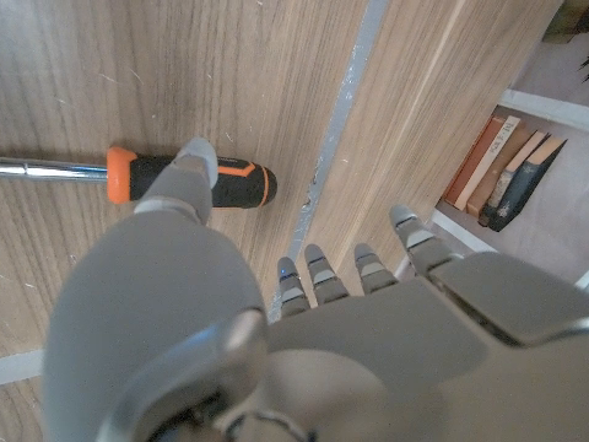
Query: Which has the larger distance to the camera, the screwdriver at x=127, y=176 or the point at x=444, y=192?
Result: the point at x=444, y=192
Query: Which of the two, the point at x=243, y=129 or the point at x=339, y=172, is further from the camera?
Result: the point at x=339, y=172
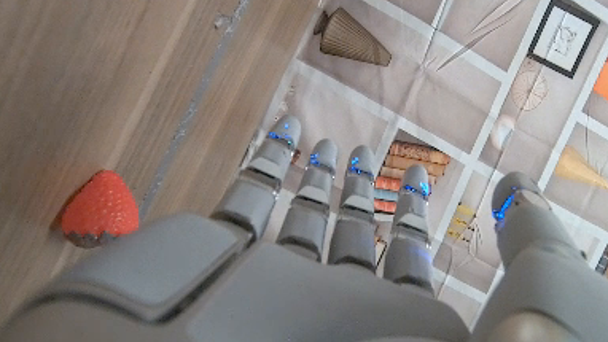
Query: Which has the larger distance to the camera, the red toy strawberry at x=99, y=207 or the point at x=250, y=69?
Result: the point at x=250, y=69
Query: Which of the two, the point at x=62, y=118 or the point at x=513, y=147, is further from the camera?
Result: the point at x=513, y=147
